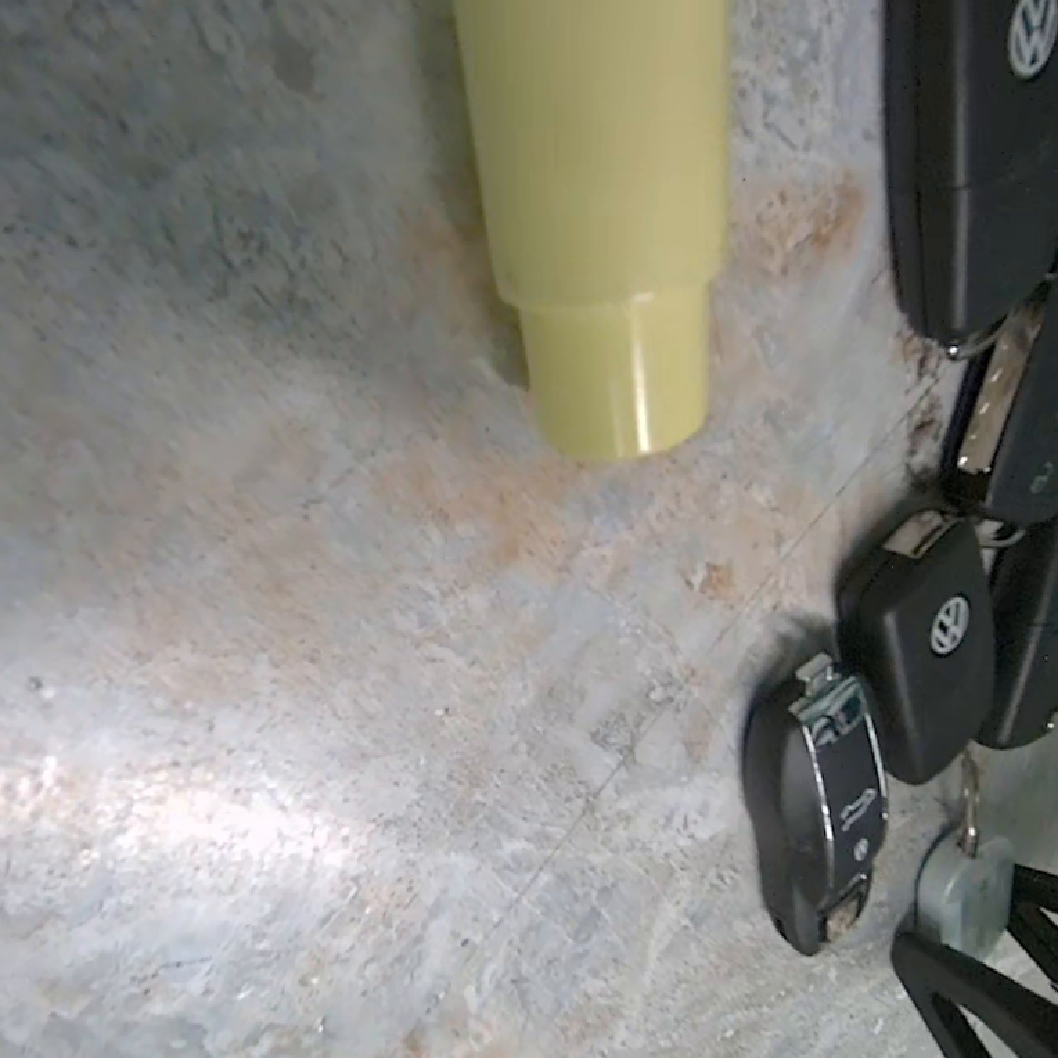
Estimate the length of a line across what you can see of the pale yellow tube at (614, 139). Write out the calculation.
True size ≈ 3.0 cm
Edge pixels: (474, 139), (726, 139)
Apparent size = 726 − 474 = 252 px
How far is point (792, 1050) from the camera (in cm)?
27.0
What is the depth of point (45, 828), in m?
0.126
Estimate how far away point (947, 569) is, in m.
0.194
